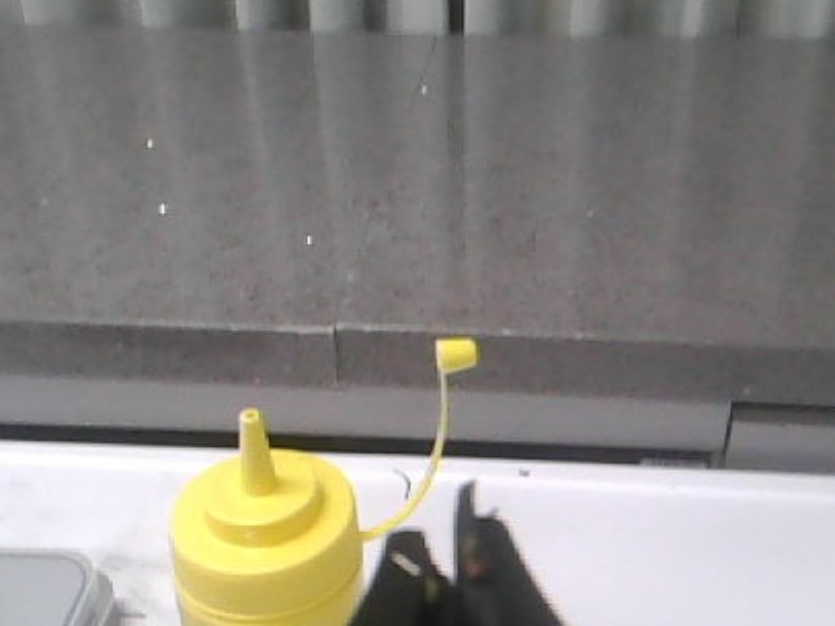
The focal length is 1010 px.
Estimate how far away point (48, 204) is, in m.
0.700
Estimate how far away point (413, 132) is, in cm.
82.2
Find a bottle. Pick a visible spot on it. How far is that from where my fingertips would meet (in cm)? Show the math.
Where the fingertips would meet: at (456, 604), depth ≈ 11.7 cm
Bottle: at (269, 540), depth ≈ 30.8 cm
Forward = object depth − fingertip depth = 30.8 − 11.7 = 19.1 cm
Right of the fingertips ≈ -5.2 cm
Down from the fingertips ≈ 3.3 cm
Total distance = √(forward² + right² + down²) = √(19.1² + (-5.2)² + 3.3²) = 20.1 cm
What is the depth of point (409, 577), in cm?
9.8
